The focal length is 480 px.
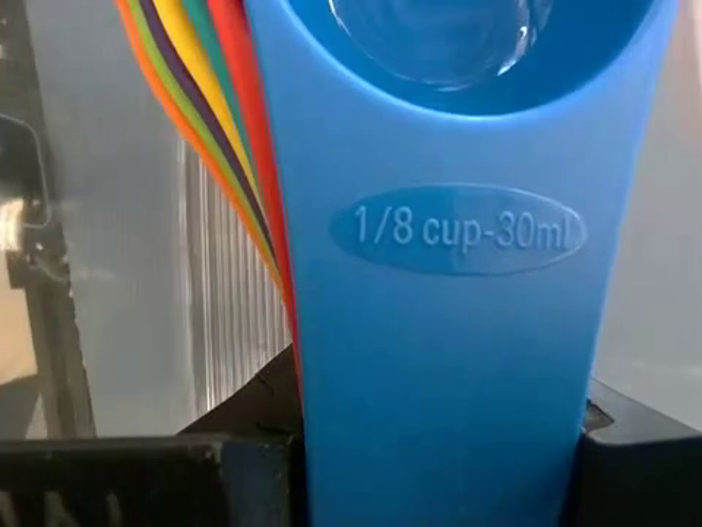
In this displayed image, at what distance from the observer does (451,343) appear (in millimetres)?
56

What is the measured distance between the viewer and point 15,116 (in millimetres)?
204

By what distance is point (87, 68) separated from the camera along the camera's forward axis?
0.672 ft

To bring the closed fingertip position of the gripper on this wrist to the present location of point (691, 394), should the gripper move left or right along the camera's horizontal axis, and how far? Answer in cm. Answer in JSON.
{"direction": "right", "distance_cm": 11.4}

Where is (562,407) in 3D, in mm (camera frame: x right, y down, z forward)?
(26, 18, 58)

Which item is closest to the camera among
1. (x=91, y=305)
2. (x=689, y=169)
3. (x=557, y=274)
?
(x=557, y=274)

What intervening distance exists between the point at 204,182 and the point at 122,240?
42 millimetres

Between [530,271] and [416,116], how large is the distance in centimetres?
2.2

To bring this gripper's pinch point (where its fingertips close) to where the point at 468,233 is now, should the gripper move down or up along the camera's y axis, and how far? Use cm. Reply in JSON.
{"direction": "up", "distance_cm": 2.2}

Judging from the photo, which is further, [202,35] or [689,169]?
[689,169]

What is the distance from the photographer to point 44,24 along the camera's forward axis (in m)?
0.208

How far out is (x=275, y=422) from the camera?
63 mm

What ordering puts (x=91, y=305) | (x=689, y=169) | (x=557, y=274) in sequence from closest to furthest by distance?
(x=557, y=274) → (x=689, y=169) → (x=91, y=305)

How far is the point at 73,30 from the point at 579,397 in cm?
23.8

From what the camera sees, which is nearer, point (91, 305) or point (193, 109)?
point (193, 109)

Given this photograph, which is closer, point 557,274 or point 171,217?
point 557,274

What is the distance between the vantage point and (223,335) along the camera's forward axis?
19.5 cm

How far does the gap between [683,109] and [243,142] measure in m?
0.191

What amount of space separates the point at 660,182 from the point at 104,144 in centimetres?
22.5

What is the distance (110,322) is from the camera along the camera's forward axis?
200mm

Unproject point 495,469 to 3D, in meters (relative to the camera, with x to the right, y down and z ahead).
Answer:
(0.019, 0.027, 0.060)

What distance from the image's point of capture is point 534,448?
5.9 cm

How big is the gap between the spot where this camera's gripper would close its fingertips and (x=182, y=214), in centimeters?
13.0

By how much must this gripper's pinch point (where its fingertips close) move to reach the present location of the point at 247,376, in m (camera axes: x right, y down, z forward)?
(-0.057, 0.026, 0.085)

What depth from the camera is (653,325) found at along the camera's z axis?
0.178 meters

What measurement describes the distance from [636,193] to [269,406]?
0.173m

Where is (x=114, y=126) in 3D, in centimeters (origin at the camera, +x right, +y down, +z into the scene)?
(-9.8, -5.7, 20.3)
